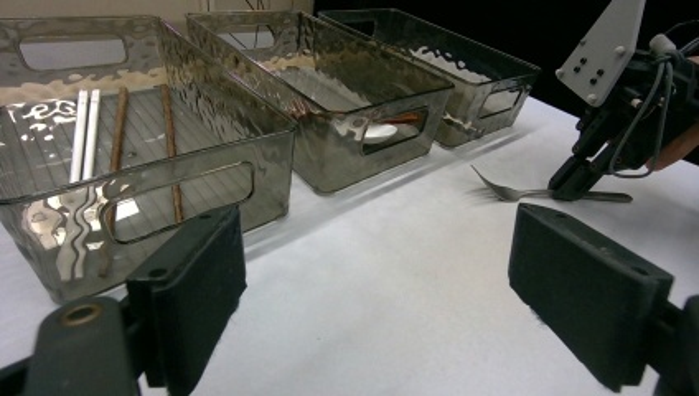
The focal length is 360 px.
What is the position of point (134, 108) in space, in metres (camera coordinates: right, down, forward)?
(-0.218, -0.091, 0.360)

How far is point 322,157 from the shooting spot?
0.276 m

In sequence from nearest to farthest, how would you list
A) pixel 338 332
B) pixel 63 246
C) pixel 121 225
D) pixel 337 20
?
pixel 63 246, pixel 338 332, pixel 121 225, pixel 337 20

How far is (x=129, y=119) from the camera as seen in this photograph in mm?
343

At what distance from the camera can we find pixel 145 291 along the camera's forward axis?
0.204 feet

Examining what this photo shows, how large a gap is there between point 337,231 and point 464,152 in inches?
7.97

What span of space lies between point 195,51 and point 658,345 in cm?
35.6

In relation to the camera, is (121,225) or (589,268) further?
(121,225)

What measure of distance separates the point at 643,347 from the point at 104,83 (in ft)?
1.496

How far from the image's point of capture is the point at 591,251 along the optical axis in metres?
0.072

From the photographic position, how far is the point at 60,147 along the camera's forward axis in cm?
29.4

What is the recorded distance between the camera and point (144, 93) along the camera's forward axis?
388mm

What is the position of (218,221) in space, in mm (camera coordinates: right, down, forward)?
(-32, 6, 86)

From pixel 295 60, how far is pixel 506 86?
0.284 m

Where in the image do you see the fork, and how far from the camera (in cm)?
[503, 192], 34.5 cm

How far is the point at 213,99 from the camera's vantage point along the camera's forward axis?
0.318m

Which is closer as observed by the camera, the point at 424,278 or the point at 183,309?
the point at 183,309

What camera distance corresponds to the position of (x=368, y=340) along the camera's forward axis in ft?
0.679
